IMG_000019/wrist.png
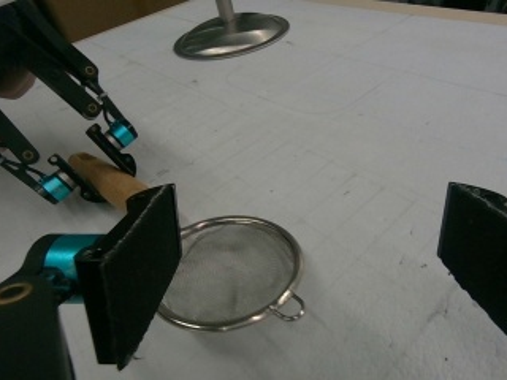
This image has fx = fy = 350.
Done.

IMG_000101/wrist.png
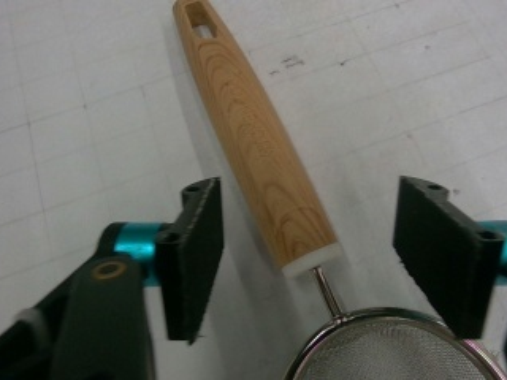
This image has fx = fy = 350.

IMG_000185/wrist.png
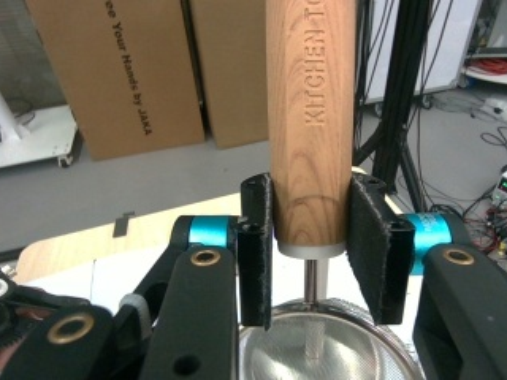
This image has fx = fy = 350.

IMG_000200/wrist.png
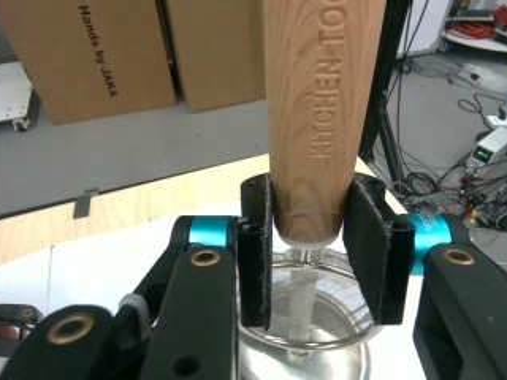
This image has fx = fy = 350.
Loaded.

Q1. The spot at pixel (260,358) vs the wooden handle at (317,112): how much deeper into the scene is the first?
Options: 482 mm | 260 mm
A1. 260 mm

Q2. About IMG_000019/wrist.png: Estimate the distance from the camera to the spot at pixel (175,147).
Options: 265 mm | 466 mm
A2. 265 mm

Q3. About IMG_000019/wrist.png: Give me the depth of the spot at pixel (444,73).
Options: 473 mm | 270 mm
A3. 270 mm

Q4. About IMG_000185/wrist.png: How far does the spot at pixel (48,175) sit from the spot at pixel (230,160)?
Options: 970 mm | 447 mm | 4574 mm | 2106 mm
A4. 970 mm

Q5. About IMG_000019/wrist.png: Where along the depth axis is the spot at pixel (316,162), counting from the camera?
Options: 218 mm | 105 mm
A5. 218 mm

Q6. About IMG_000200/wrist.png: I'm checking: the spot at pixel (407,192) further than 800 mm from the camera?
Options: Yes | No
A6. Yes

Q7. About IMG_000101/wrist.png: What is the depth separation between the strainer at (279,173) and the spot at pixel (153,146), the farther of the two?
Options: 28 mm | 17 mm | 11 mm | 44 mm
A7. 28 mm

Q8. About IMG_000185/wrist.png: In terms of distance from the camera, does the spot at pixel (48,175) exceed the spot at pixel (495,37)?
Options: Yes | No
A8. No

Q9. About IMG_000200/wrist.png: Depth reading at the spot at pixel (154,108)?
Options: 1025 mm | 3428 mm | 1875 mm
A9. 1875 mm

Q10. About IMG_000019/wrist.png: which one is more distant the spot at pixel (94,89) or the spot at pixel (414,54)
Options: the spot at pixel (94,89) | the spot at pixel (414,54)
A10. the spot at pixel (414,54)

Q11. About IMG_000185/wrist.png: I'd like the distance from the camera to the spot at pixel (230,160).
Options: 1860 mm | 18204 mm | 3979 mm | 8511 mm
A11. 1860 mm

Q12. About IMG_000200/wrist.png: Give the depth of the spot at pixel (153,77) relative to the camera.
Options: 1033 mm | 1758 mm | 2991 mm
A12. 1758 mm

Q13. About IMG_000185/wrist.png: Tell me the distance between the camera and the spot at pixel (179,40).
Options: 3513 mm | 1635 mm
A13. 1635 mm

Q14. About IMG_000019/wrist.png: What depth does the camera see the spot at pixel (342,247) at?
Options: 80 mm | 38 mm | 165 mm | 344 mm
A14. 165 mm

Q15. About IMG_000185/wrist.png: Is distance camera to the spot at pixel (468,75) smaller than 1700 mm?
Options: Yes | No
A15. No

